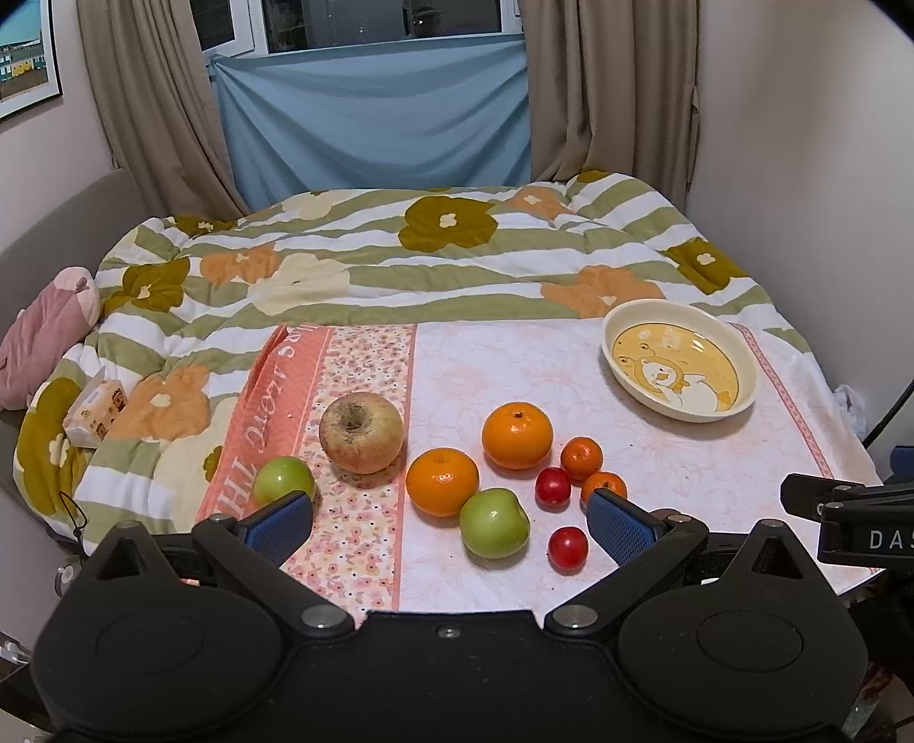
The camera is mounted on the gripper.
To switch this shot from landscape to portrait, suppose you rotate it a quarter turn to the right, clockwise. Would the green apple at column 493, row 519 then sit below or above the small packet at column 100, row 403?
Below.
Would moving the small packet at column 100, row 403 a bit to the right, as the camera sees it, bring it sideways closer to the brownish apple at column 360, row 432?
Yes.
At a constant speed, which of the brownish apple at column 360, row 432 or the small packet at column 100, row 403 would the camera reach later if heading straight for it?
The small packet.
Would the green apple at column 493, row 519 have a bigger row number than the small packet at column 100, row 403 in an image array where row 0 is the top?
Yes.
